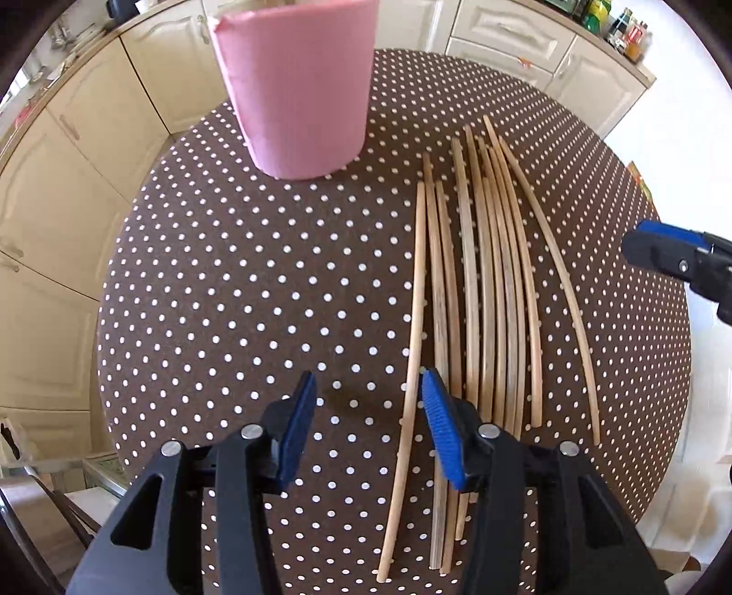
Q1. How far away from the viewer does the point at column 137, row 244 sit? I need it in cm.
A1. 14.6 cm

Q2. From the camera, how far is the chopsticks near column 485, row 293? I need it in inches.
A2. 6.0 in

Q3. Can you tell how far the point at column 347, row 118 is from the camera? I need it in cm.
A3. 13.3 cm

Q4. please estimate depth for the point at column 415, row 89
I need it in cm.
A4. 19.3 cm

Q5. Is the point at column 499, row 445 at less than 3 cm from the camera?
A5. No

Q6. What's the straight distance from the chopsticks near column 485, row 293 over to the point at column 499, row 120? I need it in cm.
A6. 17.6 cm

